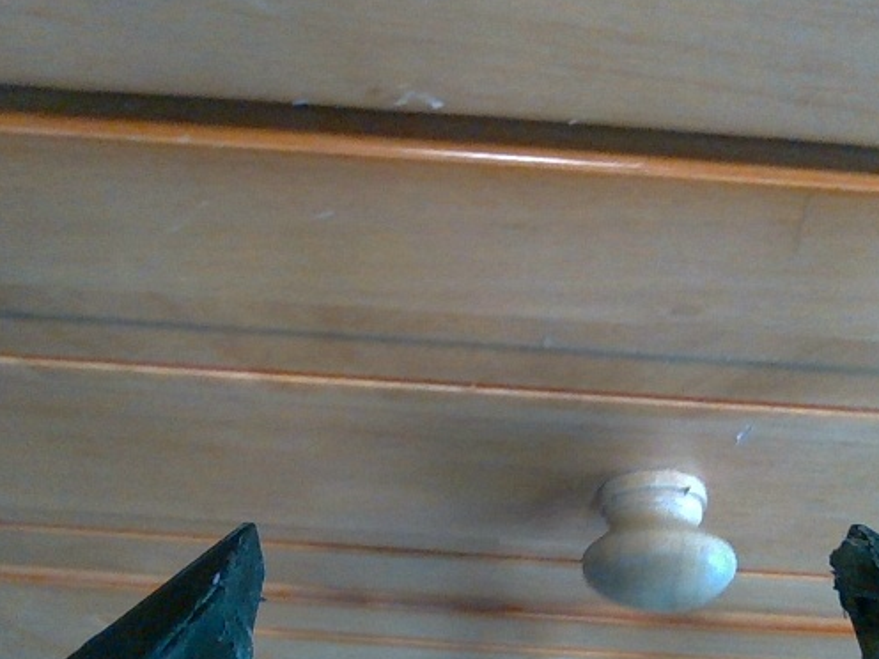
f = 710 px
> How far to the left or right of where the gripper is pointing is the round knob at x=660, y=541 (cm)?
right: 2.0
> Hey, is the hand aimed at the drawer at x=357, y=431 to within about 4.8 centimetres? Reply YES or NO.
YES.
> depth of the drawer at x=357, y=431
(Unit: cm) Leave out the unit.
10.9
> Camera-to-round knob at x=660, y=541 range (cm)? Leave out the unit.
11.0
